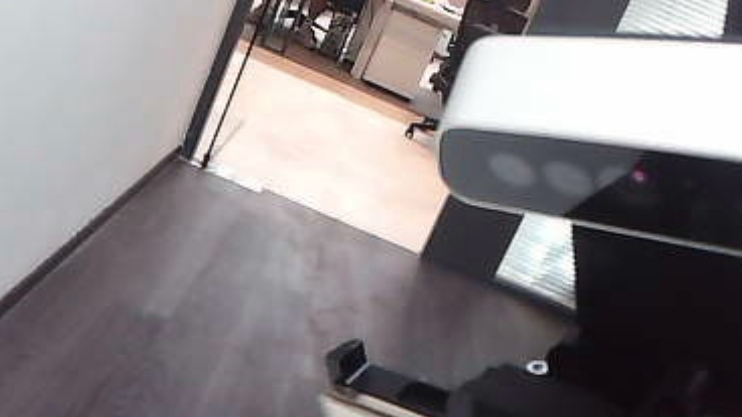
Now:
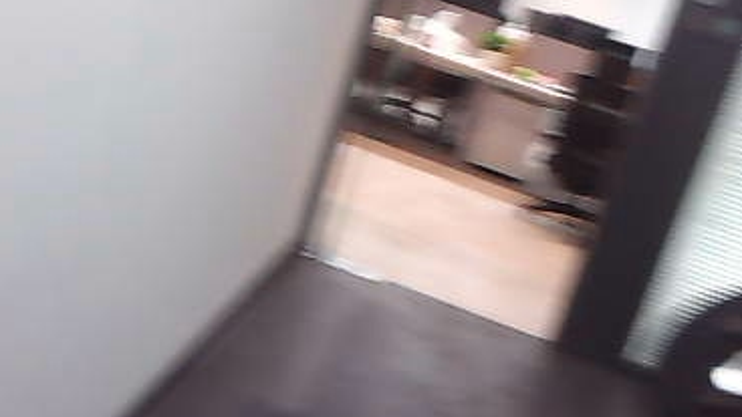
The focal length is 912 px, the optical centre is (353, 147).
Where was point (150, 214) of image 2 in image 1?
[14, 103]
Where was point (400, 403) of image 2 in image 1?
[273, 311]
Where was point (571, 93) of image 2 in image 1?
[468, 16]
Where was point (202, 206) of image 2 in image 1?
[75, 100]
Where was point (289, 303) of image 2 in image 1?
[168, 207]
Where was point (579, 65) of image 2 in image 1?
out of view
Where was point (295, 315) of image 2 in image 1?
[173, 219]
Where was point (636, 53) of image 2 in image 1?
out of view
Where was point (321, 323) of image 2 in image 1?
[200, 229]
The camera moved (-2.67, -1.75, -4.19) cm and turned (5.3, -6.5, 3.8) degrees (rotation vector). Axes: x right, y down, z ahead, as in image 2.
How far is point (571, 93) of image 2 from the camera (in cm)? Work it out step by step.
In image 1: (468, 16)
Lens distortion: small
With the camera's turn undone = (468, 16) rotated by (-5.3, 6.5, -3.8) degrees = (567, 89)
Parallax in x = 567 - 571 = -4 px, too small to triangulate
Depth ≈ 432.0 cm
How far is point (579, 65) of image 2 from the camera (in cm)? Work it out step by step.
In image 1: out of view, so can't triangulate
Depth ≈ 429.0 cm
